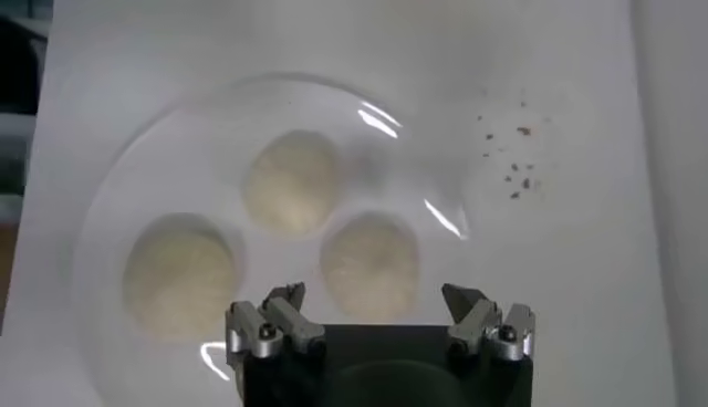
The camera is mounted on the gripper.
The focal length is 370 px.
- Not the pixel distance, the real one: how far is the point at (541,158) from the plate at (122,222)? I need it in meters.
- 0.391 m
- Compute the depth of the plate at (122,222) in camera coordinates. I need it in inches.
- 11.2 in
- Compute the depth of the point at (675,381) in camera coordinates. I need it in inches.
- 14.4 in
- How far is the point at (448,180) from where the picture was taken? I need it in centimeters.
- 35.5 cm
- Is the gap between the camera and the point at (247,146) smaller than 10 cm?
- no
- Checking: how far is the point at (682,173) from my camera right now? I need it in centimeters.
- 39.4 cm
